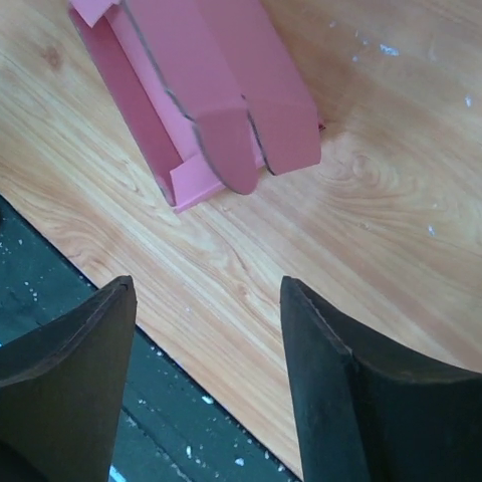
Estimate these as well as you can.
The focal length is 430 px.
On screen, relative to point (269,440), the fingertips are higher.
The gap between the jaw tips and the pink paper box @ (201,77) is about 2.9 inches.
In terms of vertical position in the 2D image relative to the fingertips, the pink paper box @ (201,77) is further up.
